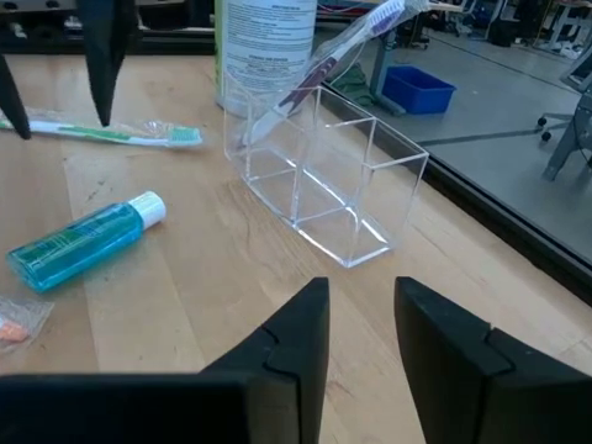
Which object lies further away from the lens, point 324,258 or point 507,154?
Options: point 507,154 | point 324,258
point 507,154
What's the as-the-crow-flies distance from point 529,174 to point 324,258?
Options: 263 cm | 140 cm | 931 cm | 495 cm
263 cm
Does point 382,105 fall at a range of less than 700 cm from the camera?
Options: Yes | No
Yes
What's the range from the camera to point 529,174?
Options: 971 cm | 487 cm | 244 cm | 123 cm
244 cm
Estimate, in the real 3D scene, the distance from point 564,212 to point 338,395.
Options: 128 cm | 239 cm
239 cm
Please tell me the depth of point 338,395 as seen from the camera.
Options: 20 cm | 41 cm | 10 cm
20 cm
